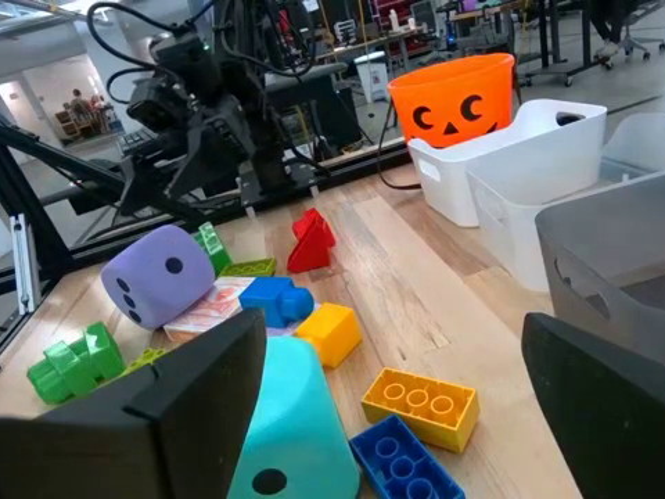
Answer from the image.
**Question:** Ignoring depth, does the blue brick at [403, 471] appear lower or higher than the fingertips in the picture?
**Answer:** lower

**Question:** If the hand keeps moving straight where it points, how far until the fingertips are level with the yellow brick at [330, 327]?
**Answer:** 208mm

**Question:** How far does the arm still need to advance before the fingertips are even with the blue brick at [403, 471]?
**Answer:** 84mm

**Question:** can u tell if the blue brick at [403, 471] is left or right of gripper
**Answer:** right

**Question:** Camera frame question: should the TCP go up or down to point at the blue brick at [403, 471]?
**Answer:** down

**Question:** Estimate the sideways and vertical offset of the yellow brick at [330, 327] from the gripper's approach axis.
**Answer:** 30mm to the left; 119mm down

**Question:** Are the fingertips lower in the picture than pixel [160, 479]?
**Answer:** no

